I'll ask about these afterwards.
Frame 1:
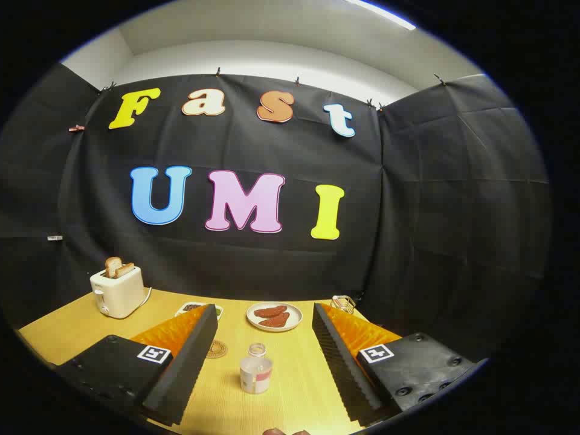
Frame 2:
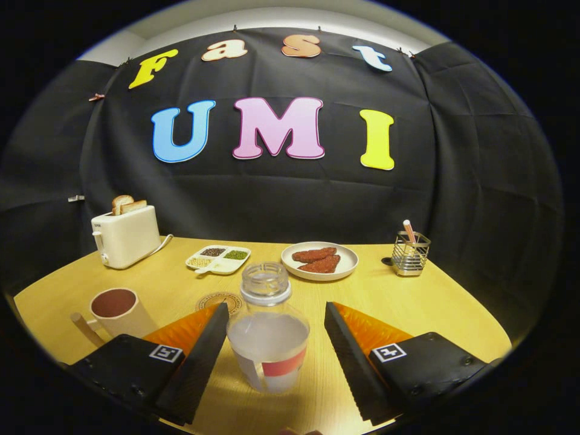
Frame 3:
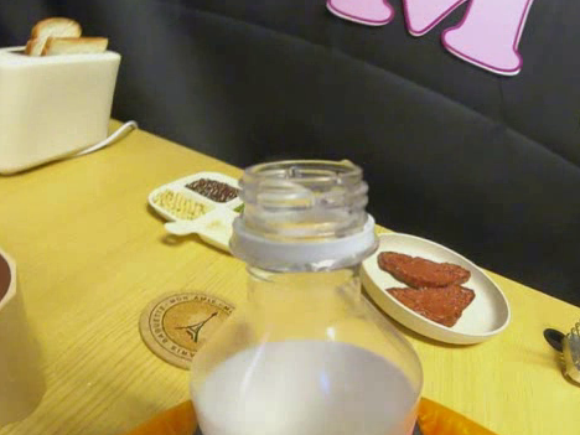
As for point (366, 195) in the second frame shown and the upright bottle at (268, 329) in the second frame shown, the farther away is point (366, 195) in the second frame shown.
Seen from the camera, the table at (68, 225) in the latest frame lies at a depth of 37.9 cm.
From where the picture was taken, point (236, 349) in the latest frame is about 9.1 cm away.
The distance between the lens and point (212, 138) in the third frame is 72.4 cm.
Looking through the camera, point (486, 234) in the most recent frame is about 66.8 cm away.
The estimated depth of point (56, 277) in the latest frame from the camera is 29.7 cm.
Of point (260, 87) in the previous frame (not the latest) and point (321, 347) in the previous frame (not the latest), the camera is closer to point (321, 347) in the previous frame (not the latest).
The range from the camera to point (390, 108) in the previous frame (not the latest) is 66.1 cm.
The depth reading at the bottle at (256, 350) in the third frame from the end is 25.9 cm.
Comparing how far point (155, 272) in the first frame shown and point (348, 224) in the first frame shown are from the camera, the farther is point (348, 224) in the first frame shown.
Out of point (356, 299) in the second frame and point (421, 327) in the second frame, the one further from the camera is point (356, 299) in the second frame.
